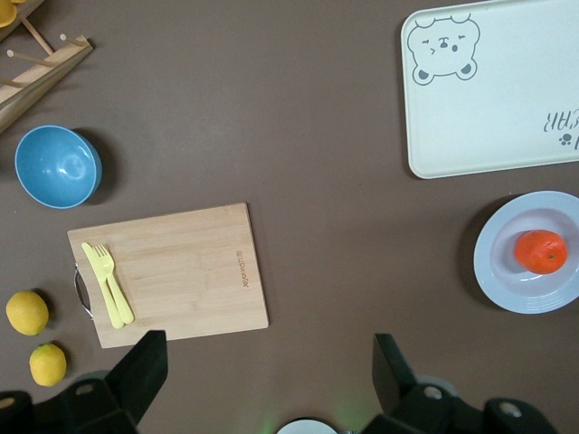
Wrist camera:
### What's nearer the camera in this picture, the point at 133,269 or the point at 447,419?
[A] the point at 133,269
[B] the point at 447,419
B

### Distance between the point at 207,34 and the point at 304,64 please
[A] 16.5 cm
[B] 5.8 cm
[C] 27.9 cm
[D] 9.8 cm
A

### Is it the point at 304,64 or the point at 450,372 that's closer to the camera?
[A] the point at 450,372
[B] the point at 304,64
B

